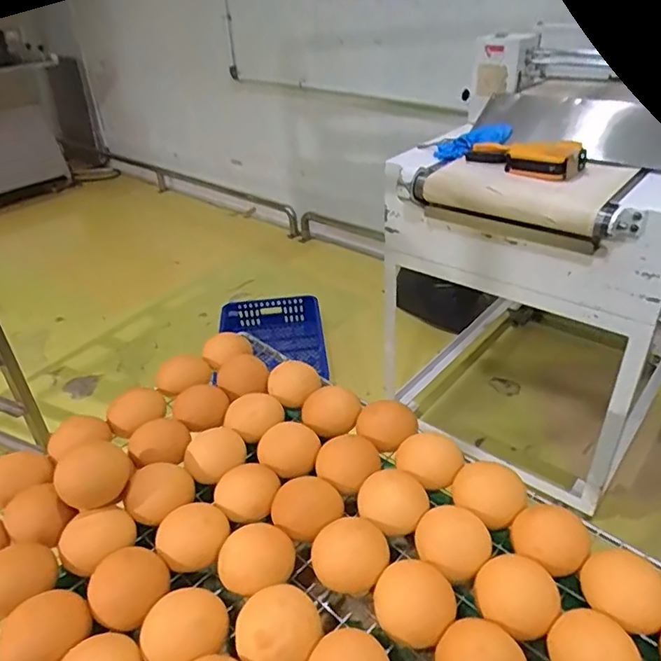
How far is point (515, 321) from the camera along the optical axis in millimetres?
2294

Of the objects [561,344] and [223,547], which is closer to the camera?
[223,547]

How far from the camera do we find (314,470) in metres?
0.69

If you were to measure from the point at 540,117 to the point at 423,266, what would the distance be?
47.8 centimetres

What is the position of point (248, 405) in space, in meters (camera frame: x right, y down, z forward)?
(-0.118, 0.108, 0.787)

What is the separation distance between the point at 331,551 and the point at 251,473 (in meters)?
0.16

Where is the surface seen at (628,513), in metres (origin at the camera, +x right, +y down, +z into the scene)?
(0.866, 0.532, 1.589)

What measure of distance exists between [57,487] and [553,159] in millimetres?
1056

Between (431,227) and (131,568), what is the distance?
3.280 ft

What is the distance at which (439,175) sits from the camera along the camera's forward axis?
1.20 m

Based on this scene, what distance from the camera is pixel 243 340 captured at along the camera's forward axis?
36.21 inches

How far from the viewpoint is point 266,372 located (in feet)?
2.74

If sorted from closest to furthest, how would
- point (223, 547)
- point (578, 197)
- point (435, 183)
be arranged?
point (223, 547), point (578, 197), point (435, 183)

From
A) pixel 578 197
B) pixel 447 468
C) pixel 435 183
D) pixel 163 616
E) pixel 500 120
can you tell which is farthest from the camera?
pixel 500 120

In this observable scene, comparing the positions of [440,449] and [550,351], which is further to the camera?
[550,351]

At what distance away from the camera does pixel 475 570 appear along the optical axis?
1.876ft

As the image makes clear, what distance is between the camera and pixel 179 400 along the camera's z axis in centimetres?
79.0

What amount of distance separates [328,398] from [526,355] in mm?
1586

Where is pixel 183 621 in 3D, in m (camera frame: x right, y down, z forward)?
(-0.147, 0.291, 0.546)

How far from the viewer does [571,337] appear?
2.11 m

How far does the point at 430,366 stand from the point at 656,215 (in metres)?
1.04

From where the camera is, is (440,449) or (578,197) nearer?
(440,449)

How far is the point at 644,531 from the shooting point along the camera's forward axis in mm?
1539
